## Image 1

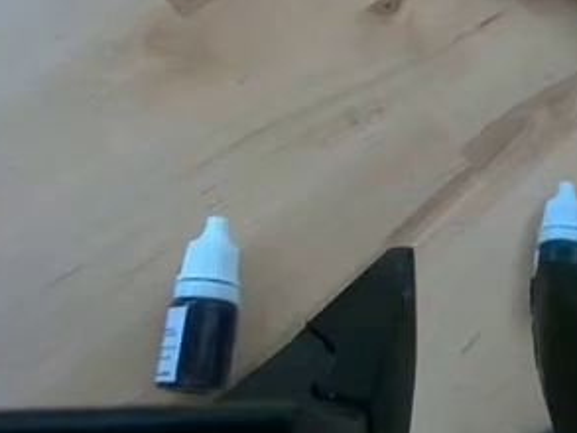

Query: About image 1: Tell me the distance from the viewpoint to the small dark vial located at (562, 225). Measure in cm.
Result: Its depth is about 20.2 cm.
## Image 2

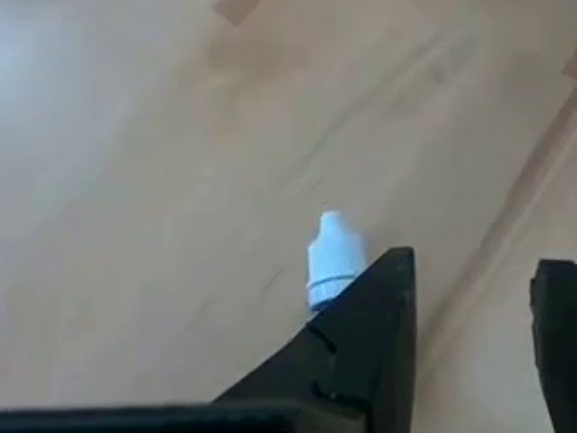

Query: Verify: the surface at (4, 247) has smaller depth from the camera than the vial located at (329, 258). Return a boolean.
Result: false
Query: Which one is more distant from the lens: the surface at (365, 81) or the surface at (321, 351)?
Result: The farther one is the surface at (365, 81).
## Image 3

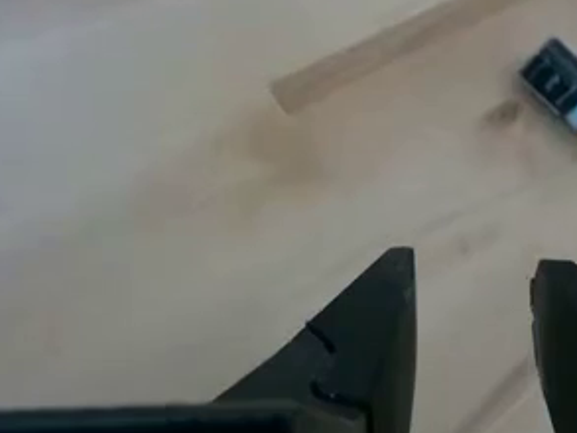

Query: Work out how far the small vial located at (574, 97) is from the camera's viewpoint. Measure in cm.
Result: It's 20.5 cm away.
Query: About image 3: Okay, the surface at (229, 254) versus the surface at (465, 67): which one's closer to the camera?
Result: Going with the surface at (229, 254).
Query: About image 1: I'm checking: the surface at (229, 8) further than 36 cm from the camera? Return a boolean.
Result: false
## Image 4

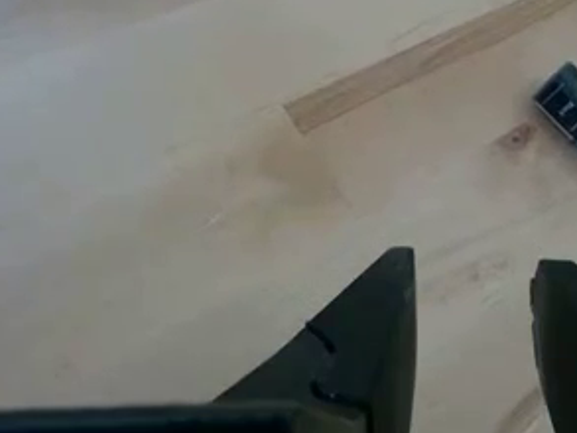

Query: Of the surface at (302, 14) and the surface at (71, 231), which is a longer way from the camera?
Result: The surface at (302, 14) is more distant.
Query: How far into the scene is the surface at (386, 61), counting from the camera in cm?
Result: 21.7 cm from the camera.
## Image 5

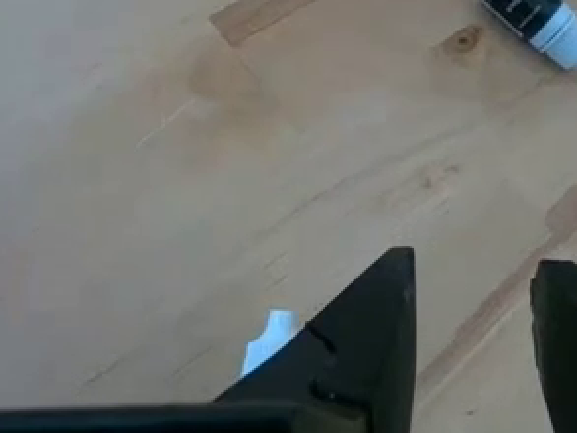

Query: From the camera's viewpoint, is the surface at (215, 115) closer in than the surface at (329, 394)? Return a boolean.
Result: false
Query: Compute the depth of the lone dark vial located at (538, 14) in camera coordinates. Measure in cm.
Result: I'd say 19.5 cm.
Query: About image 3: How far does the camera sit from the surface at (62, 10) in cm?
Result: I'd estimate 20.5 cm.
